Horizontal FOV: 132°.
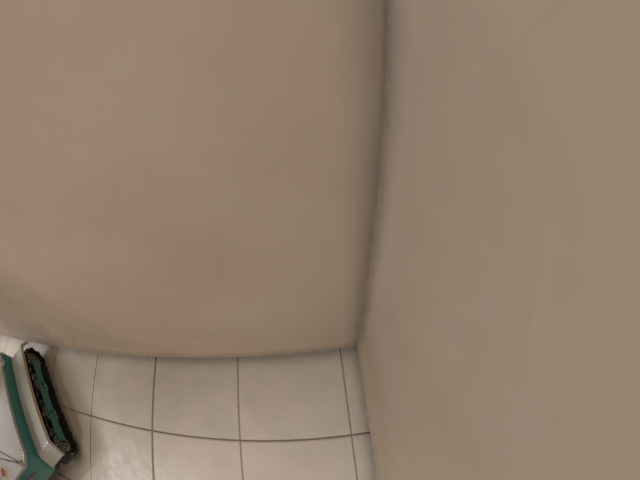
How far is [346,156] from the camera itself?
231 millimetres

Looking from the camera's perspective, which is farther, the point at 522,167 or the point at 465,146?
the point at 465,146

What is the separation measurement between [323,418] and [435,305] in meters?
0.646

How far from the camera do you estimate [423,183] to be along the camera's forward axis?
0.147 m

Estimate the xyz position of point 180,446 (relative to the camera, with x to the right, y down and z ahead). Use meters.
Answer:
(-0.405, 0.599, 0.575)

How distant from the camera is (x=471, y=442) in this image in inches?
3.85

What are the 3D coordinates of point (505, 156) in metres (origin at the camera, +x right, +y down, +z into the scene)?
(0.059, -0.026, 0.072)

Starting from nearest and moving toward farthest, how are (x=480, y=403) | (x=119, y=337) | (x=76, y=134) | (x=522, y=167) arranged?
(x=522, y=167) < (x=480, y=403) < (x=76, y=134) < (x=119, y=337)

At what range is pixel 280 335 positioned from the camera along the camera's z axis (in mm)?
597

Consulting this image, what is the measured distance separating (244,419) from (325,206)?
0.670m

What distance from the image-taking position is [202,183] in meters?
0.235

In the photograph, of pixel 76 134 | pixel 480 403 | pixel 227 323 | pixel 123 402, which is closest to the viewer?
pixel 480 403

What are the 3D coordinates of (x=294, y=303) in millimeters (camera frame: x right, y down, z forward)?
(-43, 108, 460)

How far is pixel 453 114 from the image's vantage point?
0.098m

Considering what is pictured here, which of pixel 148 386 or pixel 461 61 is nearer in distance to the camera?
pixel 461 61

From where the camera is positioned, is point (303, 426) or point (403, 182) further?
point (303, 426)

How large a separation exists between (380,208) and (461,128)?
17.3 cm

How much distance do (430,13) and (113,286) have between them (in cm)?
51.6

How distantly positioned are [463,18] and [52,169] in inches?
13.49

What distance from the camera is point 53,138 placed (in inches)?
6.19

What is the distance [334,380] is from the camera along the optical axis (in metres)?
0.689

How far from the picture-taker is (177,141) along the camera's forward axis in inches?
7.71

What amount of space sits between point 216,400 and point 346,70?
82.6cm
